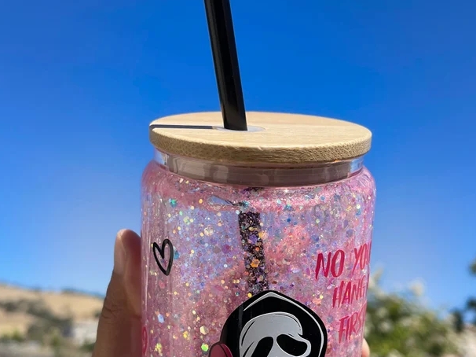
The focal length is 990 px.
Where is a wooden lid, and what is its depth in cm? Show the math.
Pixel: (261, 138)
Endpoints: (151, 136), (371, 141)
Span in pixels = sqrt((371 - 151)^2 + (141 - 136)^2) = 220 px
Real span: about 6.8 cm
Distance = focal length * real span / span in pixels = 990 * 6.8 / 220 = 30.6 cm
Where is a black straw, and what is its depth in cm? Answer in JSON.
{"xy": [221, 27], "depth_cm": 32.0}
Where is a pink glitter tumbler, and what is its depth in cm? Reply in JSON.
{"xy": [252, 324], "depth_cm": 30.1}
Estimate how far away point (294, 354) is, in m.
0.305
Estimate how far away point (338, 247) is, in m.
0.310
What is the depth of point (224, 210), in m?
0.300
